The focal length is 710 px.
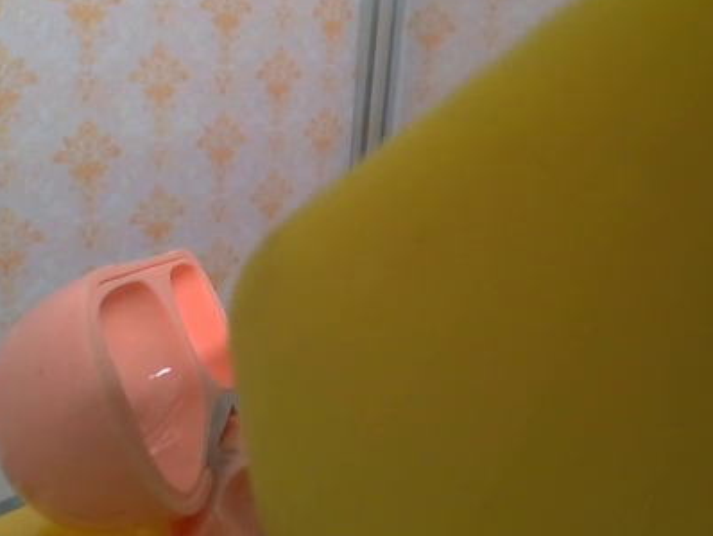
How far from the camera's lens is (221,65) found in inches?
24.83

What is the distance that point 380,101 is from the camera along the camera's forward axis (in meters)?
0.775

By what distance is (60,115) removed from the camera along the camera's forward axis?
20.57 inches

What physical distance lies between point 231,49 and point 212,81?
0.036 metres

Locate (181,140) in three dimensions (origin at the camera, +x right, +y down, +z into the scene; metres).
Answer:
(-0.158, -0.115, 0.621)

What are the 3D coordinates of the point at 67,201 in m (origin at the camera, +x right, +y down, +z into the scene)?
(-0.234, -0.053, 0.549)

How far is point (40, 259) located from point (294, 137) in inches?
11.66

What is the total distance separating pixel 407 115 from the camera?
2.560ft

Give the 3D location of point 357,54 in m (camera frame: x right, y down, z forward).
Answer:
(0.001, -0.236, 0.771)

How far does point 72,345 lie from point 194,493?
2.0cm

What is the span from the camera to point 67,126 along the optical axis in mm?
530

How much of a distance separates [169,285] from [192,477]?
0.098 ft

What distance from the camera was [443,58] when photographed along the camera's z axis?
740 millimetres

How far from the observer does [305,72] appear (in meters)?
0.717

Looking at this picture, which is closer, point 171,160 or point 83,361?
point 83,361

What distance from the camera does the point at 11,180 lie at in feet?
1.663

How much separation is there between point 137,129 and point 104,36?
82 mm

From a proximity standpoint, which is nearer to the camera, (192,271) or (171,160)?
(192,271)

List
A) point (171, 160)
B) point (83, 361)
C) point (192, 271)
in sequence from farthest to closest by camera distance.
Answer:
point (171, 160), point (192, 271), point (83, 361)

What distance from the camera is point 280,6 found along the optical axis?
0.668 metres

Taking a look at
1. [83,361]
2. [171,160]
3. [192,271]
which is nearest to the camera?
[83,361]

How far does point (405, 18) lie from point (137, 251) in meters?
0.383
